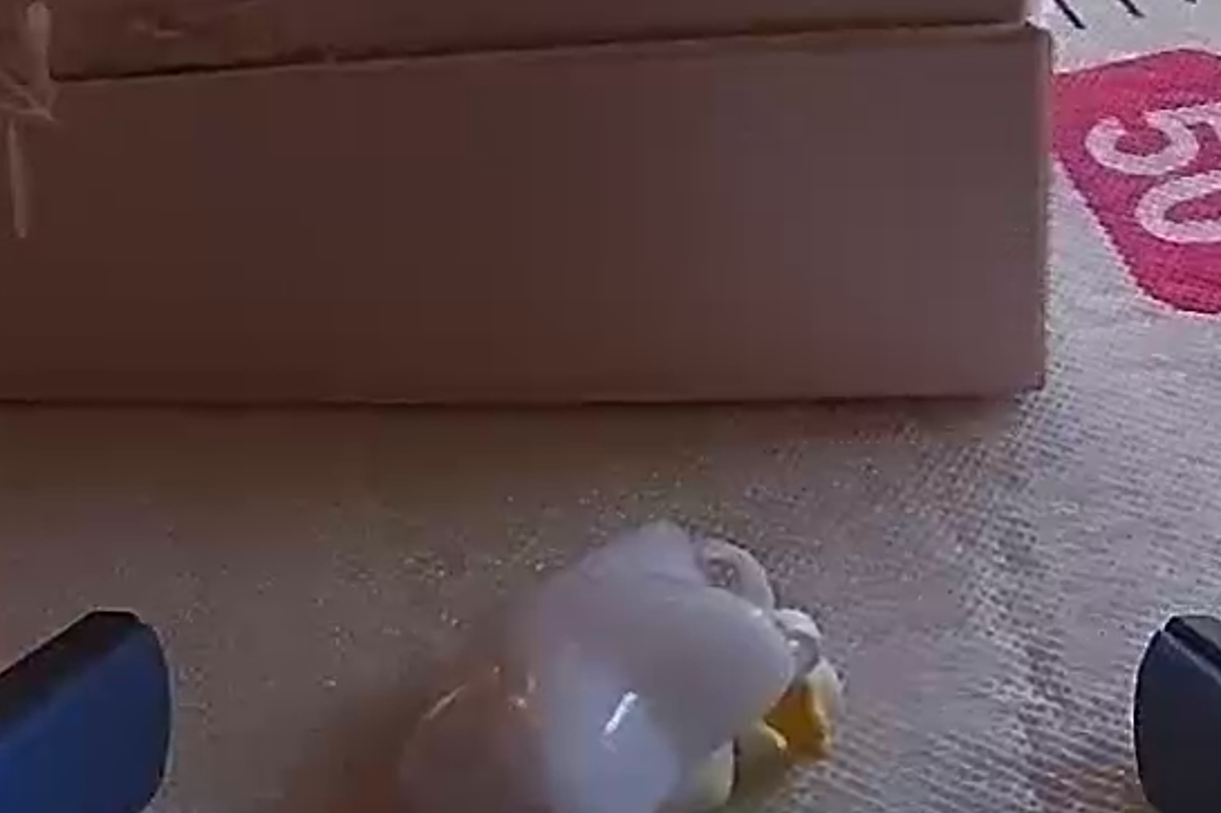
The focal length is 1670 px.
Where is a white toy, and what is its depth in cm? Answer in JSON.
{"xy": [641, 679], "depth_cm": 15.0}
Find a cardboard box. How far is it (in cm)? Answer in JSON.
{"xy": [617, 144], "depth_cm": 17.7}
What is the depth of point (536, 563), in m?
0.187
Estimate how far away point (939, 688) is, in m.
0.165
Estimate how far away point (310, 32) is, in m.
0.175
